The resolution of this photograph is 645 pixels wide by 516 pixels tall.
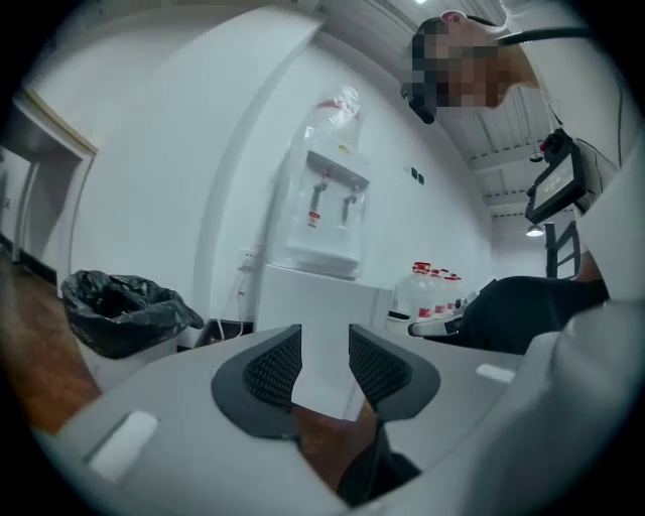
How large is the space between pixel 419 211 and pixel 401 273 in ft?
1.97

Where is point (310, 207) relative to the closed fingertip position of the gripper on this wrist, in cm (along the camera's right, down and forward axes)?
(-4.5, -19.5, 31.8)

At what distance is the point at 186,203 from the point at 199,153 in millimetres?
156

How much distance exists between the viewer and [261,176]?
61.5cm

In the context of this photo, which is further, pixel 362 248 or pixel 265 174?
pixel 265 174

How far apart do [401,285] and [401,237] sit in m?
0.36

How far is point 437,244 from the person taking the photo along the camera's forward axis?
1317mm

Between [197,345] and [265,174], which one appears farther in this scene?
[265,174]

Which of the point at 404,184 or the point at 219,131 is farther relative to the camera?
the point at 404,184

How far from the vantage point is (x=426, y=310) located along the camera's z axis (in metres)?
0.80

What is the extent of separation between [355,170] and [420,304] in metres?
0.83

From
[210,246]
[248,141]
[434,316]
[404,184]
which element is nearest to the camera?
[210,246]

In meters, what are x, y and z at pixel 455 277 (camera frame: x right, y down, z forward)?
(1.222, 0.203, 1.149)

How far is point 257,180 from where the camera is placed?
23.97 inches

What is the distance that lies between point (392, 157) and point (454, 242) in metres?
1.31

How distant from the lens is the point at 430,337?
0.695ft

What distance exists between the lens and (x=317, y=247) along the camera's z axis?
17.37 inches

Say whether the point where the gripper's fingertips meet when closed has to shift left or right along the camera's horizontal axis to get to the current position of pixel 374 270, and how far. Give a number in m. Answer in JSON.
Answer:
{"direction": "right", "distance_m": 0.314}

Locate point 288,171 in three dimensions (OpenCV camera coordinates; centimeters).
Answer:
(-10.6, -25.7, 42.4)

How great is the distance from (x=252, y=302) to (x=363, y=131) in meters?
1.30

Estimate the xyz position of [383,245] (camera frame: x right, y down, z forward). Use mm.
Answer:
(397, -70, 969)

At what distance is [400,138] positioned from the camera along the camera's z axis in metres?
1.10

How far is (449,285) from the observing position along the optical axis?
106.3cm

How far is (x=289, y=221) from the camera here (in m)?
0.39

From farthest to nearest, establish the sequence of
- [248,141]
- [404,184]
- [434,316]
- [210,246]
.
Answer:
[404,184] → [434,316] → [248,141] → [210,246]

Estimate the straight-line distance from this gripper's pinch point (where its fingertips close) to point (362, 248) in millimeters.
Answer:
417

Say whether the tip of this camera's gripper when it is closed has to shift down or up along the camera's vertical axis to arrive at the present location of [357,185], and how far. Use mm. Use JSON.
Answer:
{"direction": "up", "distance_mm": 293}
